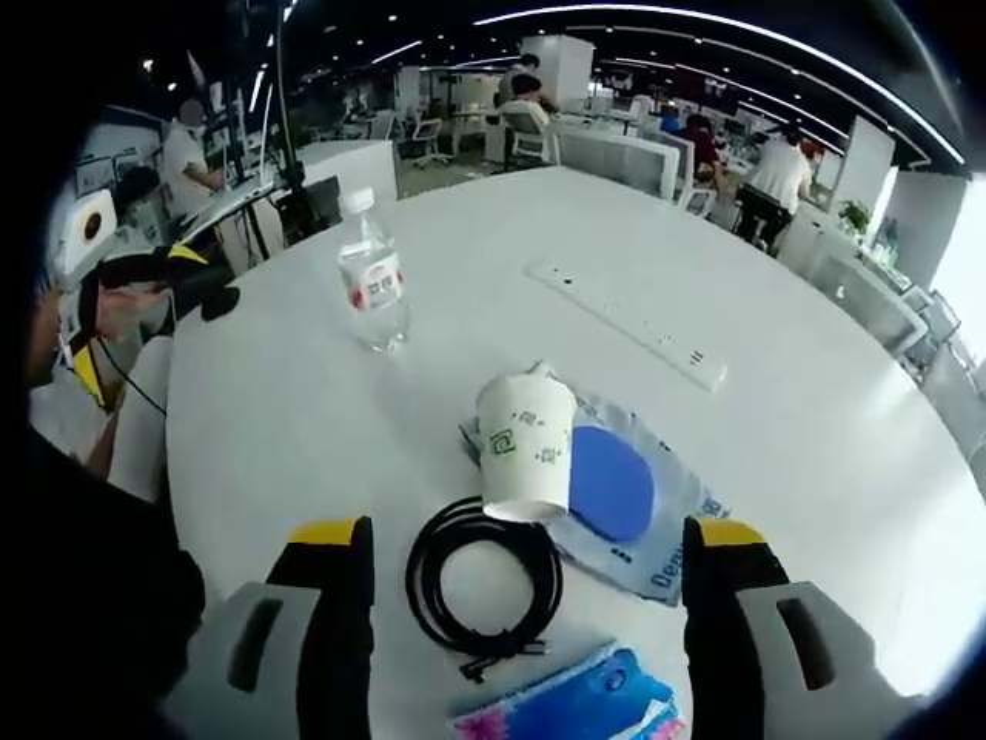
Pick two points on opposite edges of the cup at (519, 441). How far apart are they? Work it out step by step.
True size ≈ 6.3 cm
Opposite edges: (476, 440), (572, 443)
Apparent size = √((572 - 476)² + (443 - 440)²) = 96 px
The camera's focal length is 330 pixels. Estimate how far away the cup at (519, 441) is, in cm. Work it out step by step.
Depth = focal length · true size / apparent size = 330 · 6.3 / 96 = 21.7 cm
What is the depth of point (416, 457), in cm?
26.7
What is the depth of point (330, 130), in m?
3.232
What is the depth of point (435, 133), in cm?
344.2
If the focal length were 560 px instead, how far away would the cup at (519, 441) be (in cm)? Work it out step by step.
Depth = focal length · true size / apparent size = 560 · 6.3 / 96 = 36.8 cm
